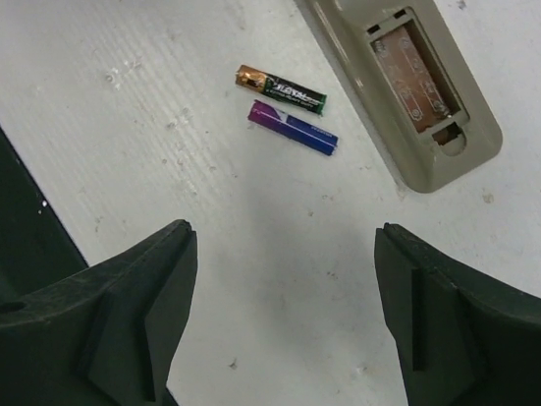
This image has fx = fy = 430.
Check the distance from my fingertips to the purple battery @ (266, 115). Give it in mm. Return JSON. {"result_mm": 67}
